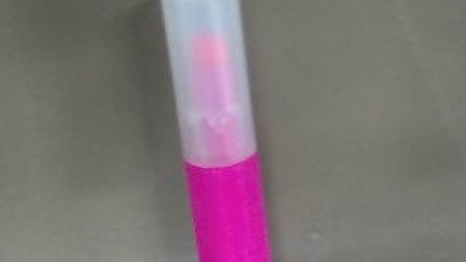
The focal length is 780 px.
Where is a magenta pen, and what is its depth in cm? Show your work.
Position in the image: (204, 36)
Edges: (193, 222), (265, 213)
Span in pixels = √((265 − 193)² + (222 − 213)²) = 73 px
True span ≈ 1.5 cm
Depth = focal length × true span / span in pixels = 780 × 1.5 / 73 = 16.0 cm
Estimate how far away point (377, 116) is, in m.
0.169
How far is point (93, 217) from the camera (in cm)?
17.1
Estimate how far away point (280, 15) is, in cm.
16.4
